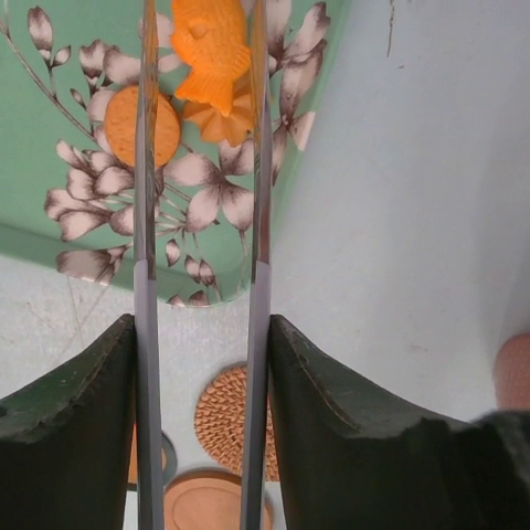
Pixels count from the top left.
Operator: Suppose the yellow-orange pastry @ (208, 38) leans over sideways onto the round orange pastry @ (119, 122). Which side of the yellow-orange pastry @ (208, 38) should be propped, right or left, camera's view?
A. right
B. left
Robot: B. left
Operator: In a mirror-image copy of this picture, where would the yellow-orange pastry @ (208, 38) be relative to the round orange pastry @ (119, 122): left or right?
A. left
B. right
Robot: A. left
Operator: With y pointing up, when moving the mouse from the yellow-orange pastry @ (208, 38) to the flower-shaped orange pastry @ (221, 127), is the vertical offset positive or negative?
A. positive
B. negative
Robot: B. negative
